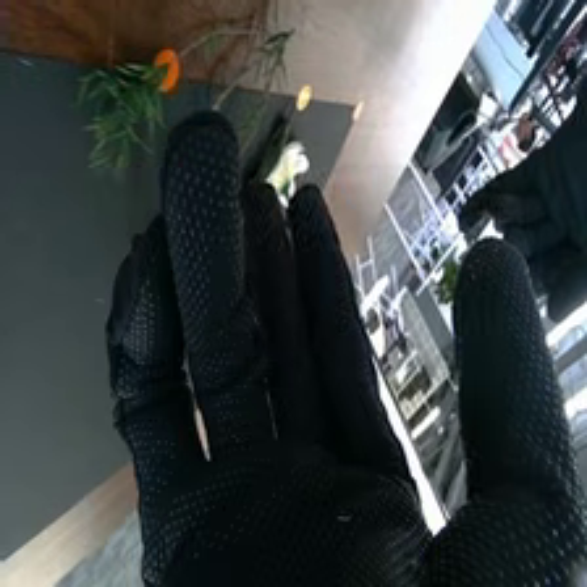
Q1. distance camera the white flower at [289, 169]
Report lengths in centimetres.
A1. It's roughly 24.5 cm from the lens.

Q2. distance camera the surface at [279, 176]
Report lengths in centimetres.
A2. It's roughly 23.9 cm from the lens.

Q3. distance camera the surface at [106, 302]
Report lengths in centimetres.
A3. It's roughly 19.4 cm from the lens.

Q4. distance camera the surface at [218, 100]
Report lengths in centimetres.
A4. It's roughly 17.4 cm from the lens.

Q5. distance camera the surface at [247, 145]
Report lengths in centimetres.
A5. It's roughly 20.8 cm from the lens.

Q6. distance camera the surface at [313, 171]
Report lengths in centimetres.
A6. It's roughly 28.4 cm from the lens.

